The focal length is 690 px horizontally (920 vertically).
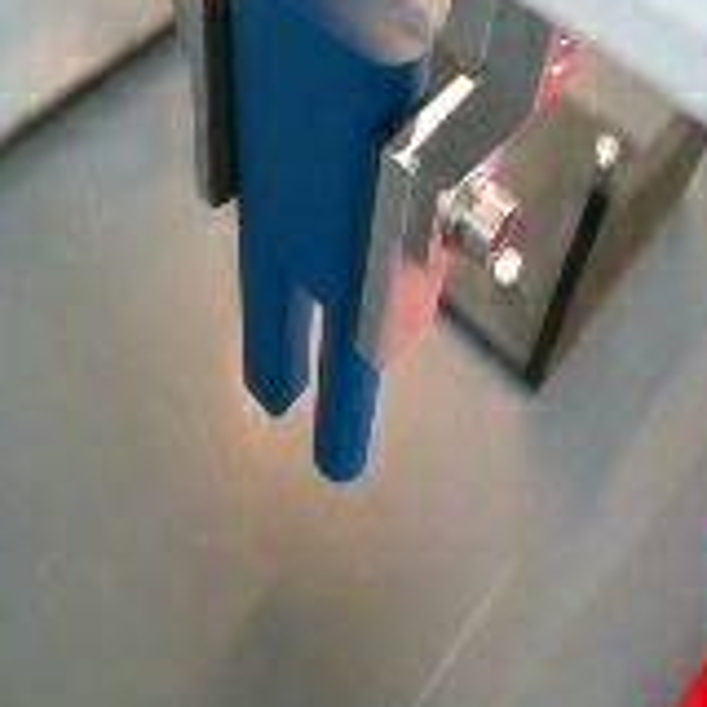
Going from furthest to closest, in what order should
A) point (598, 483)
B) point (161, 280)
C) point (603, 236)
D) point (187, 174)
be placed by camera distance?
point (187, 174) → point (161, 280) → point (598, 483) → point (603, 236)

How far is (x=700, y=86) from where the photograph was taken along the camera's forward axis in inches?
2.76

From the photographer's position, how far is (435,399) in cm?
26.3

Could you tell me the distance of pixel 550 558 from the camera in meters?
0.238

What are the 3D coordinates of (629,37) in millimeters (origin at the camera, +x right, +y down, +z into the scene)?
(27, -23, 72)

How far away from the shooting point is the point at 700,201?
329 millimetres

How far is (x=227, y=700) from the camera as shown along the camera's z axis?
20.3 cm

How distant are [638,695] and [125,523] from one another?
167 mm

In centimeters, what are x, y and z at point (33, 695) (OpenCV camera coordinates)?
(-9.7, 7.8, 19.6)

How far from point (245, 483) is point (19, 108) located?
176 mm

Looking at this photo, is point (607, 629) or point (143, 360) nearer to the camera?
point (607, 629)

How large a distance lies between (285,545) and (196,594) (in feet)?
0.104

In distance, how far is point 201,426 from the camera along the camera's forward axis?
0.247 meters

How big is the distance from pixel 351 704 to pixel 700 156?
0.230 meters

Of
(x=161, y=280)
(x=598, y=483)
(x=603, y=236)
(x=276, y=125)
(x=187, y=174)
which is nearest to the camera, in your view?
(x=276, y=125)

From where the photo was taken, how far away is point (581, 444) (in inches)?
10.25

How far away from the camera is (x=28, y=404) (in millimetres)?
244

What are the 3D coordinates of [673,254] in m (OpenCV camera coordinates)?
(0.134, -0.031, 0.311)

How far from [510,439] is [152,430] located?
0.425 ft

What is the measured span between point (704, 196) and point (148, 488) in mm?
261

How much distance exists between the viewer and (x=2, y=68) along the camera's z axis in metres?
0.296

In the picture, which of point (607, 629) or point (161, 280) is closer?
point (607, 629)

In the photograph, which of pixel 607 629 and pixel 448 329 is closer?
pixel 607 629
